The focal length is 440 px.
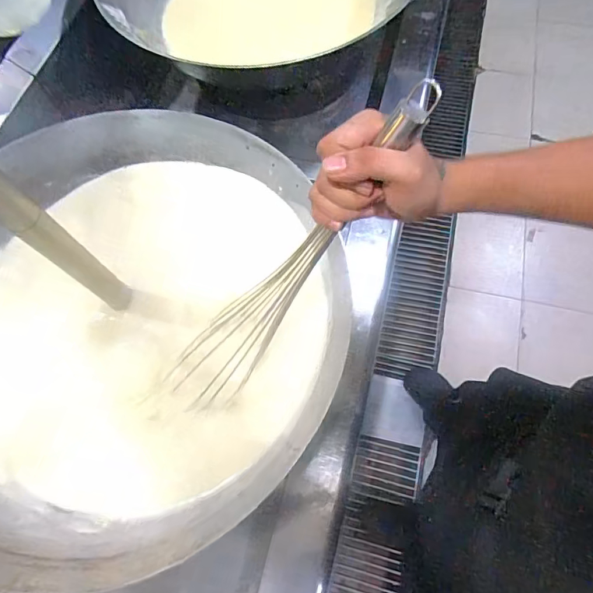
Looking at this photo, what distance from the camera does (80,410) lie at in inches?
25.91

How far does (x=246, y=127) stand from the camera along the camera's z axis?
1.064 m

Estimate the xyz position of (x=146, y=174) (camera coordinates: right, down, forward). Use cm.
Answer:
(-26.2, -21.3, 77.6)

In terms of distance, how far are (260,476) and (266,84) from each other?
82.2cm

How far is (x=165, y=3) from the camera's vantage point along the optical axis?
112.9 centimetres

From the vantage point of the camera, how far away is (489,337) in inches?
63.97

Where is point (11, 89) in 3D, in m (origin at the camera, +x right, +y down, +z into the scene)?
(-0.549, -0.400, 0.863)

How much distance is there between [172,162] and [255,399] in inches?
17.62

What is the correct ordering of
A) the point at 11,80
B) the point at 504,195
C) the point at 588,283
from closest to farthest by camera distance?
the point at 504,195, the point at 11,80, the point at 588,283

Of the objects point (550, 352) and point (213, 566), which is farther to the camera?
point (550, 352)

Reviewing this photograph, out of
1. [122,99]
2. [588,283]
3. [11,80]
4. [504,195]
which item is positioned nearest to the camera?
[504,195]

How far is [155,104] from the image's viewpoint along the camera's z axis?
985 mm

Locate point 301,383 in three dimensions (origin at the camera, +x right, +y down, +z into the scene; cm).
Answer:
(0.7, 11.9, 61.2)

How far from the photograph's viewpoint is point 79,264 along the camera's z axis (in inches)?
21.26

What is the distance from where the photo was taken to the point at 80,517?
23.42 inches

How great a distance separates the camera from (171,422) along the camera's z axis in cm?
61.1

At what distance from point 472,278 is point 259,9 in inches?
43.95

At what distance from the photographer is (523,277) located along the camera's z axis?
1568 mm

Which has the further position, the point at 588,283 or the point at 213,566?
the point at 588,283

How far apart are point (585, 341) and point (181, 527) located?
5.181 feet

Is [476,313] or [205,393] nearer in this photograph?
[205,393]

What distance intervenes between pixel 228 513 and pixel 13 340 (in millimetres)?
433

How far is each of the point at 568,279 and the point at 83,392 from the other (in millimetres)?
1569
